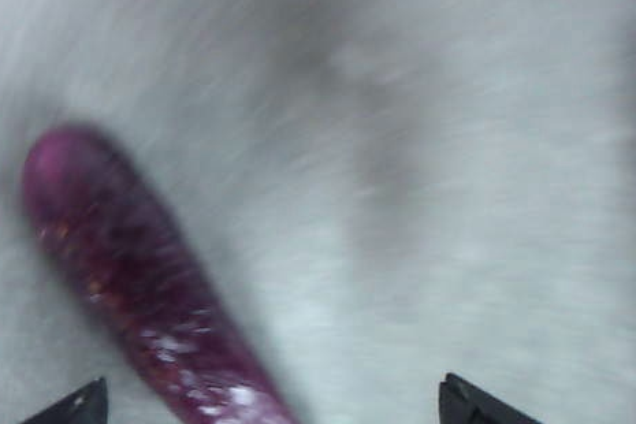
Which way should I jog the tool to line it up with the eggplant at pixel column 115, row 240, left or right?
Left
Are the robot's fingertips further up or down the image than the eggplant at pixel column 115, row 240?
Down
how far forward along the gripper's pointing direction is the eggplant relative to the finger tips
0.087 metres
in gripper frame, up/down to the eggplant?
0.008 metres up
